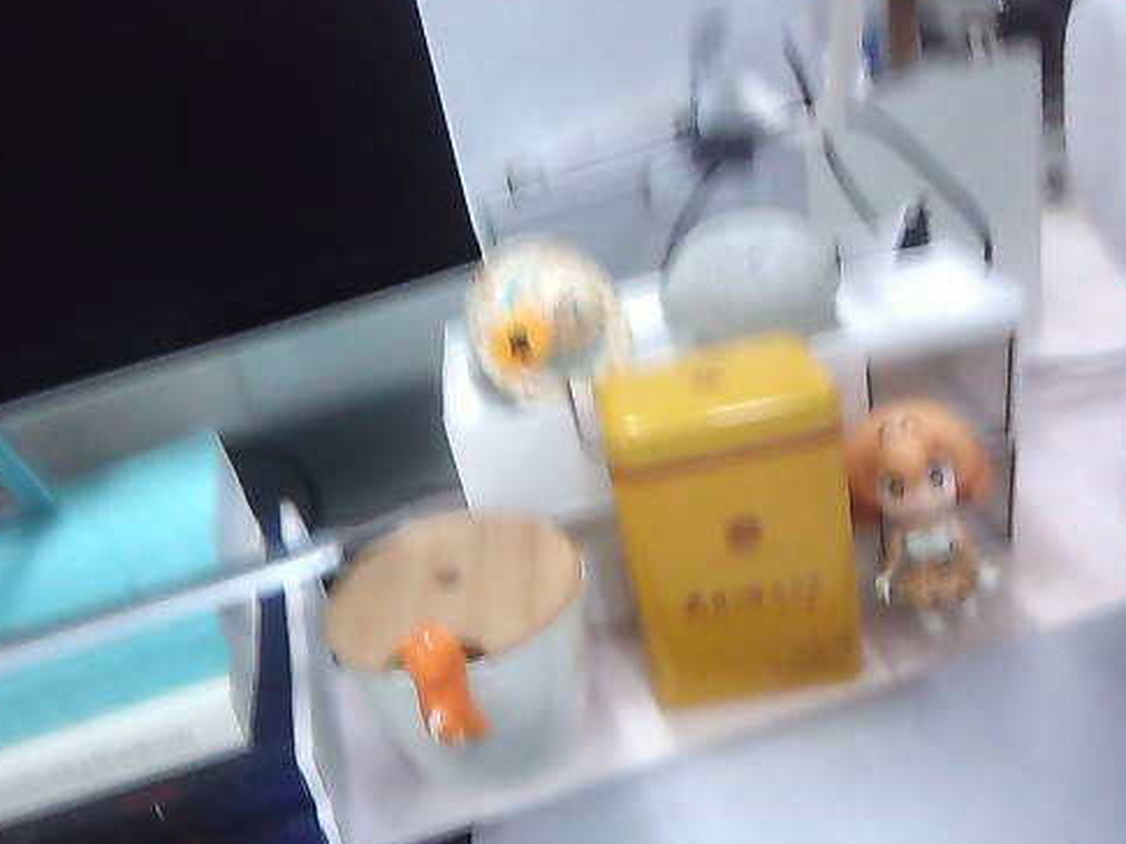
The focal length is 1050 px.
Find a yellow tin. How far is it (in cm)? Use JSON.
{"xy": [721, 437], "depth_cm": 38.1}
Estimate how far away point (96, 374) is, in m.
0.415
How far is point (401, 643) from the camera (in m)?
0.365
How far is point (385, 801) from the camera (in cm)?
43.1
